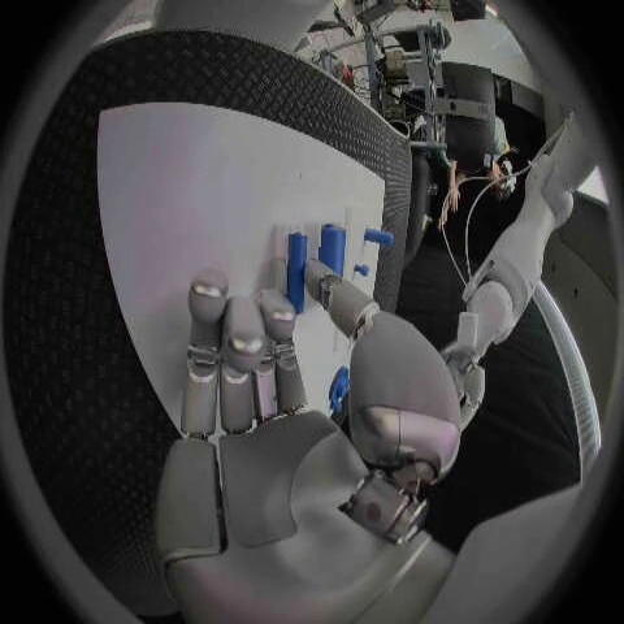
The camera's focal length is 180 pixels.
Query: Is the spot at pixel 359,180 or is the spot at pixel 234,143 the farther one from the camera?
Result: the spot at pixel 359,180
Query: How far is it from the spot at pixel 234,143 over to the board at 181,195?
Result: 0.044 m
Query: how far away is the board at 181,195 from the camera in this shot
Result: 0.074 m
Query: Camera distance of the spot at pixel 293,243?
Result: 0.130 m
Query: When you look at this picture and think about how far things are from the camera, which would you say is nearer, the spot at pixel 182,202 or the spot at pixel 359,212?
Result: the spot at pixel 182,202
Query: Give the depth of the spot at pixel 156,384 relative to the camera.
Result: 0.085 m
